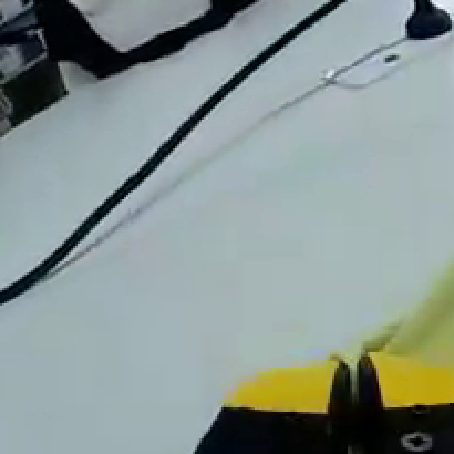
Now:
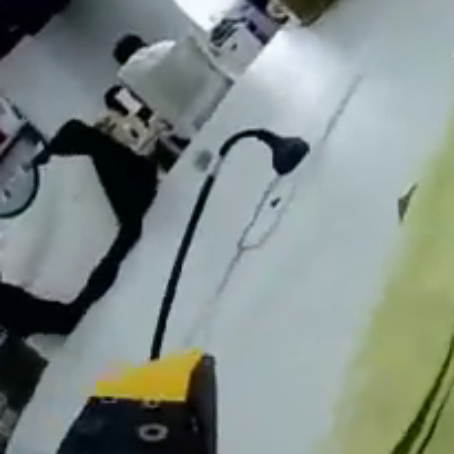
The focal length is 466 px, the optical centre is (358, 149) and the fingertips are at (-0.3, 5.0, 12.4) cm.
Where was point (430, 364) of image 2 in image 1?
out of view
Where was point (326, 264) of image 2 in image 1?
[424, 145]
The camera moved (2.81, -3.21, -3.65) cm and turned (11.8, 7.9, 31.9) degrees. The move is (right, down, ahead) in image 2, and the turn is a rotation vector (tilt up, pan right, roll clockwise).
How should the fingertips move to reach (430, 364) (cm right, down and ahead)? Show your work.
In image 1: out of view, so can't triangulate
Depth ~ 15.1 cm
Right of the camera ~ 2.5 cm
Down from the camera ~ 7.6 cm
Offset = (right, down, depth) - fingertips = (2.5, 7.6, 15.1) - (-0.3, 5.0, 12.4) = (2.8, 2.6, 2.7) cm
Between the fingers? no
